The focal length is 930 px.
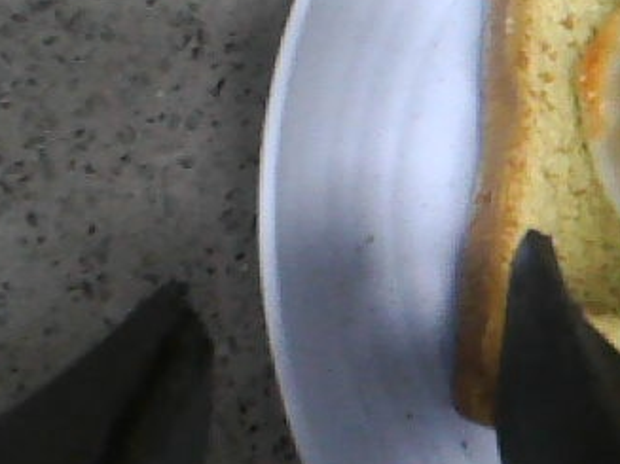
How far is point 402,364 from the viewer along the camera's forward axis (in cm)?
18.1

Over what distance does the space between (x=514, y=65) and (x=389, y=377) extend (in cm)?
6.4

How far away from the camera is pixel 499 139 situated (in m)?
0.177

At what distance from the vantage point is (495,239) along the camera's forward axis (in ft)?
0.566

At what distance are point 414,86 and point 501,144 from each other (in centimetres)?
2.1

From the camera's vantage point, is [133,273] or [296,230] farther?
[133,273]

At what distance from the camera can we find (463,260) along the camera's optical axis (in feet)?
0.605

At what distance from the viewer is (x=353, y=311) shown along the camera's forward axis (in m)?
0.175

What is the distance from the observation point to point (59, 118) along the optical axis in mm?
178

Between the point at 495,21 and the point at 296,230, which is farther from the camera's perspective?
the point at 495,21

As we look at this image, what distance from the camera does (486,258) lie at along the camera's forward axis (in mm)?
175

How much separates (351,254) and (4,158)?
0.066 m

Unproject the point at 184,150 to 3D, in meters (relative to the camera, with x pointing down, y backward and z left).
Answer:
(-0.016, -0.183, 0.024)

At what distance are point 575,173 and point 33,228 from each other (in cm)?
10.1

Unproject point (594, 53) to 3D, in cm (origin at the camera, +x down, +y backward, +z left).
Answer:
(-3.3, -17.0, -5.4)

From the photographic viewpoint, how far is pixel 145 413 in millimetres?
98

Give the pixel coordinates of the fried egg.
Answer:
(619, 105)
